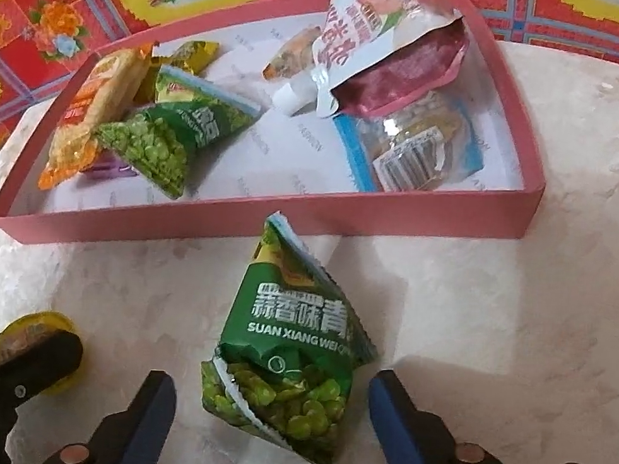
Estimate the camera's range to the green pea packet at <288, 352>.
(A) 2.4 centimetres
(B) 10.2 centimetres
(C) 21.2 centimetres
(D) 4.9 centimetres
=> (B)
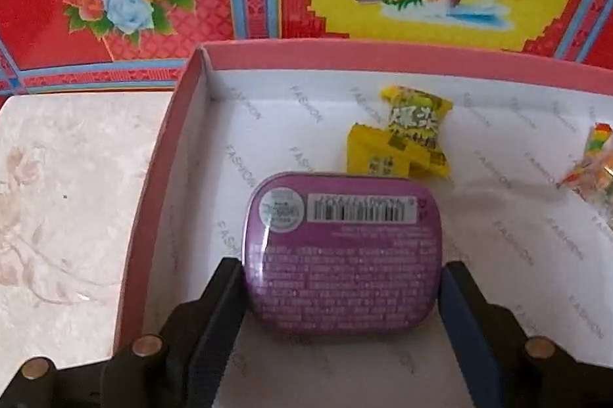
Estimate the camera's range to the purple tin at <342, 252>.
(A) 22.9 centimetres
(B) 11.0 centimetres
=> (B)
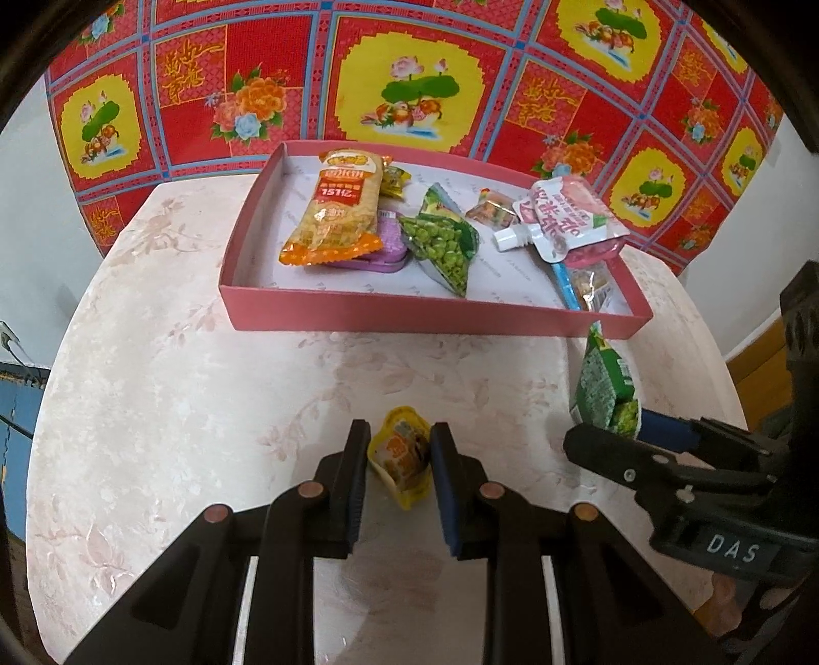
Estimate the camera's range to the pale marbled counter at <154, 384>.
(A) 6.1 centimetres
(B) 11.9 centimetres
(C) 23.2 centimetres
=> (B)
